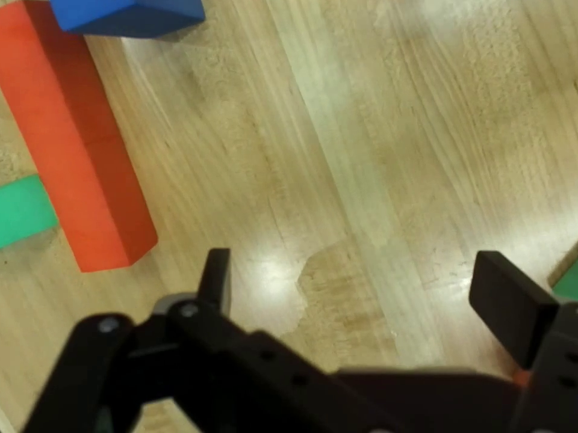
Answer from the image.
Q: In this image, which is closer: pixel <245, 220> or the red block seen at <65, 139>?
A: red block seen at <65, 139>
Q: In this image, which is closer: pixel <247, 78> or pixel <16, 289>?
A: pixel <247, 78>
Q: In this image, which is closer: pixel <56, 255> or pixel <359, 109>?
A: pixel <359, 109>
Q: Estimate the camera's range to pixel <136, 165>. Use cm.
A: 27.8
